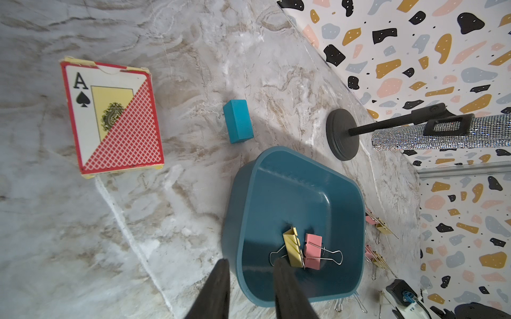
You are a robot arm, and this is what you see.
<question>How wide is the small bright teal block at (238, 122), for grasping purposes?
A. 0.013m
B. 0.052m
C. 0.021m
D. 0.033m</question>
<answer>D. 0.033m</answer>
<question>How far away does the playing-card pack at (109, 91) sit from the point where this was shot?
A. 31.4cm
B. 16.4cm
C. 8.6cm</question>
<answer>B. 16.4cm</answer>
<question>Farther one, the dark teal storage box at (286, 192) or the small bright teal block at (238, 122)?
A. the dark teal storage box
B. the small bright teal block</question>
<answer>A. the dark teal storage box</answer>
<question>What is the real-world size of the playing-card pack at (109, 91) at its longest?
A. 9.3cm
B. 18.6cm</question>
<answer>A. 9.3cm</answer>
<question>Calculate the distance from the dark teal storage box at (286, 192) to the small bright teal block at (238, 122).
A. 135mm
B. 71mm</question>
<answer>A. 135mm</answer>
